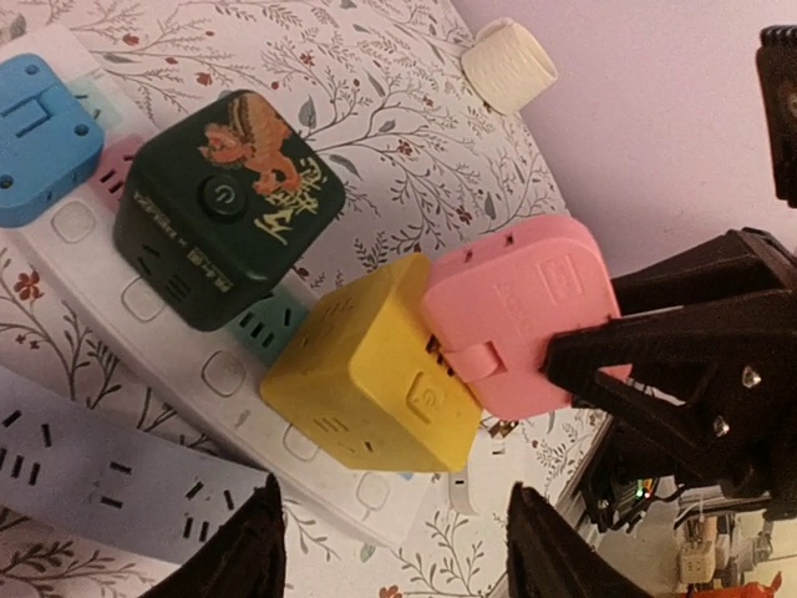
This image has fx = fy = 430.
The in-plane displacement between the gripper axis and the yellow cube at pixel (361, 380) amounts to 10 mm left and 16 mm up.
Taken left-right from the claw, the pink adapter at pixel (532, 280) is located 36 mm right.
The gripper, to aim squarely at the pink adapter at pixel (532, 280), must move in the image up.
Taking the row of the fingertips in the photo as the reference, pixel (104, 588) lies below it.
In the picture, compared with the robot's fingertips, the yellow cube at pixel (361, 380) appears higher.
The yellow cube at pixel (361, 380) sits 116 mm from the camera.
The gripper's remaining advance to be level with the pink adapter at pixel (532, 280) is 36 mm.
